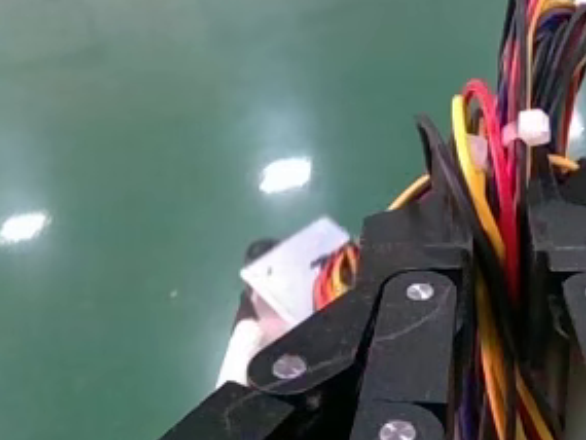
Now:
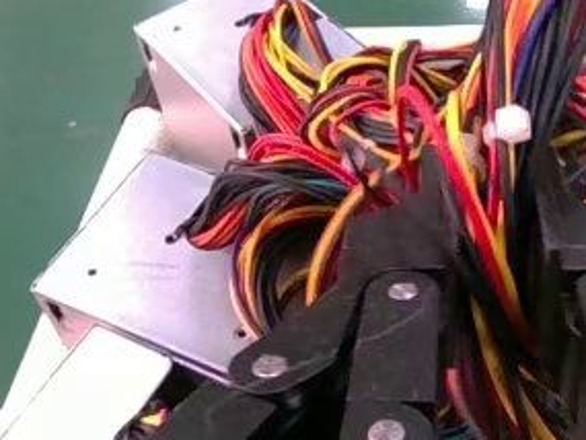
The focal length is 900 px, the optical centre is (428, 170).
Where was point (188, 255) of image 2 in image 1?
hidden
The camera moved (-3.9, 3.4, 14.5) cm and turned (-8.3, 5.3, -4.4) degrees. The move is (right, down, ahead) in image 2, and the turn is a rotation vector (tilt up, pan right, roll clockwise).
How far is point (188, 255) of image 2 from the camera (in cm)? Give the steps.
In image 1: hidden, so can't triangulate
Depth ≈ 28.8 cm
